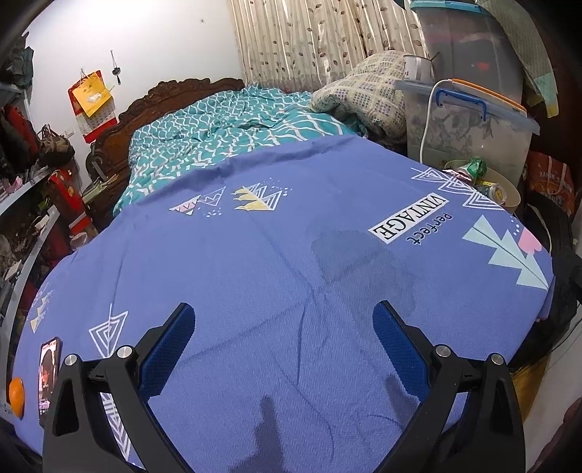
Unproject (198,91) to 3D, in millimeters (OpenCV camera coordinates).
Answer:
(-869, -1534, 1725)

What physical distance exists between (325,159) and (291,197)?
0.600ft

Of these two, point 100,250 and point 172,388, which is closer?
point 172,388

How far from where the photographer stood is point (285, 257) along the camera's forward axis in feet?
0.90

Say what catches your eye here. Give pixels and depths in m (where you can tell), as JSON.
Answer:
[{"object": "orange", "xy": [16, 396]}, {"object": "phone", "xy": [49, 368]}, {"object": "teal bed", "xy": [226, 131], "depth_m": 1.056}]

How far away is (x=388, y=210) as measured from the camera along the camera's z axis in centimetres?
30.7

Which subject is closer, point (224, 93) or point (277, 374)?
point (277, 374)

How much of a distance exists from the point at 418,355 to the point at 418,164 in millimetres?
494

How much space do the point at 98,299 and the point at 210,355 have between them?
25.9cm

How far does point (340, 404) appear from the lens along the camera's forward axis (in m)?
0.14

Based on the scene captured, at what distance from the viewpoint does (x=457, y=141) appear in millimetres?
441

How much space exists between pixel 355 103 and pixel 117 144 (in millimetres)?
2072

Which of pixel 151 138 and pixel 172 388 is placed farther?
pixel 151 138

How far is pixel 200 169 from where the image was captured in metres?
0.53

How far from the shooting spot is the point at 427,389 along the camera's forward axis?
5.2cm

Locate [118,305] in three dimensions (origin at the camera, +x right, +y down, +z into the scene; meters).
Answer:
(-0.249, 0.090, 0.256)

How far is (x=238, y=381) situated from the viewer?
0.17 metres

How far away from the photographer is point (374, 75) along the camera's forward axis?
24.02 inches
